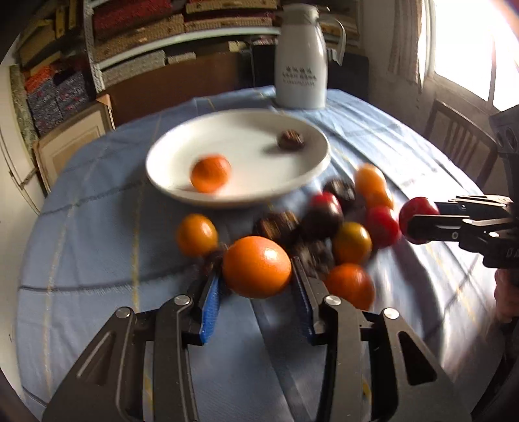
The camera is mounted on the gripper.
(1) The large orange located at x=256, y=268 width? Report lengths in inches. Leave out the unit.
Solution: 1.4
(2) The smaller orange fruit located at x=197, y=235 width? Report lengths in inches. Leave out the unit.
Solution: 1.4
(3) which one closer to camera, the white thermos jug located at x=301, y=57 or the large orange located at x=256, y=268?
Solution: large orange
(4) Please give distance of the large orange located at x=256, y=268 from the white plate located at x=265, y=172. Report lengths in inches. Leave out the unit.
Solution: 7.0
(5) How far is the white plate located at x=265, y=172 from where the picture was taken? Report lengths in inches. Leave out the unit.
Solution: 9.9
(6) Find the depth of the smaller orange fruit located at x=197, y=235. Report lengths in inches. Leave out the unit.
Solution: 6.2
